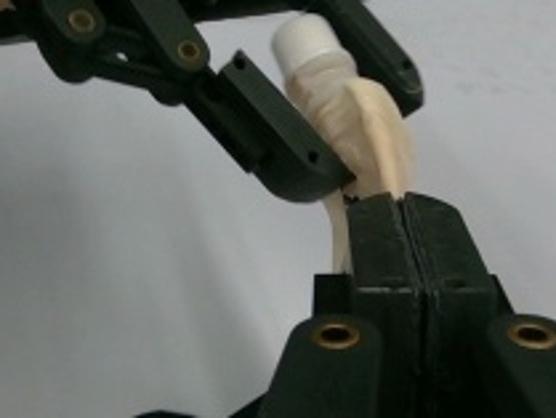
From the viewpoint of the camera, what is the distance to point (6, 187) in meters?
0.324

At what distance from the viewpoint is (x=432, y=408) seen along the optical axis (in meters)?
0.077

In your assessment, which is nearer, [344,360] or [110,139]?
[344,360]

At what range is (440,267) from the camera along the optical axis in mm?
78

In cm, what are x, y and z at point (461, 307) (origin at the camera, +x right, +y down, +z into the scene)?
(2.4, 1.3, 7.3)

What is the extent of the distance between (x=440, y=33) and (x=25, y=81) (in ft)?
0.949

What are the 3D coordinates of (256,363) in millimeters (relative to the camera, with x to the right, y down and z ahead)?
(-8, 68, 258)

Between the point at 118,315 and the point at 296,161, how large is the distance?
0.173m

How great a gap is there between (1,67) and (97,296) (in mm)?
194

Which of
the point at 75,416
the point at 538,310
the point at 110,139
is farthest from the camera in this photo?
the point at 110,139

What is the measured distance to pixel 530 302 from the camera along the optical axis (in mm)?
276

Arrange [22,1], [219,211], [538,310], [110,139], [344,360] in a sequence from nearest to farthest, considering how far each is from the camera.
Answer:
1. [344,360]
2. [22,1]
3. [538,310]
4. [219,211]
5. [110,139]

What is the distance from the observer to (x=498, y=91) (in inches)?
15.08

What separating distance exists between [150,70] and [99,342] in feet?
0.538

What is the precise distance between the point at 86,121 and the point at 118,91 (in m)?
0.031

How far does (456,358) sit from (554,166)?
304 millimetres

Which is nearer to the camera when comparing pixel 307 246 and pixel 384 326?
pixel 384 326

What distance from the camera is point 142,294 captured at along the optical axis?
11.05 inches

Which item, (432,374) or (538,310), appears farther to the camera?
(538,310)

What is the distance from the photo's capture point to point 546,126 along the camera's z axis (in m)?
0.361

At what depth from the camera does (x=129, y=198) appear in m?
0.319

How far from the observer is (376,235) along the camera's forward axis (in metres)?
0.089

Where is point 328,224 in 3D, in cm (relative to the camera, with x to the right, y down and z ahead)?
(2.8, 0.9, 30.7)
